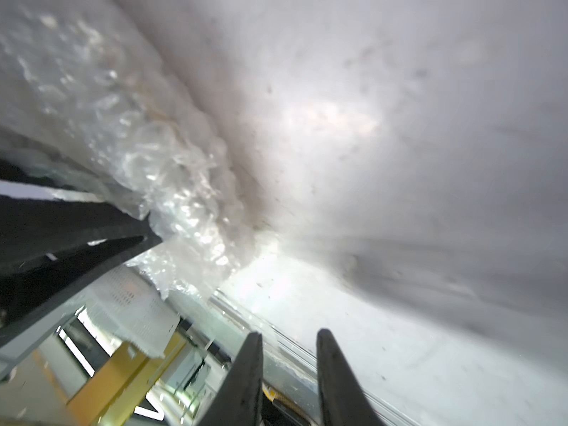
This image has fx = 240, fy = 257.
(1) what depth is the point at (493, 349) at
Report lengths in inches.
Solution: Its depth is about 2.8 inches.
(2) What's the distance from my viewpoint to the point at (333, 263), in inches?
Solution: 3.7 inches.
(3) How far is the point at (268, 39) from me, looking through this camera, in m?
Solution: The camera is 0.051 meters from the point at (268, 39).
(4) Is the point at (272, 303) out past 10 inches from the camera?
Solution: nope
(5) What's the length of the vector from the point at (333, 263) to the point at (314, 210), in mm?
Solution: 26 millimeters
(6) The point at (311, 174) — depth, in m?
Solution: Approximately 0.069 meters.
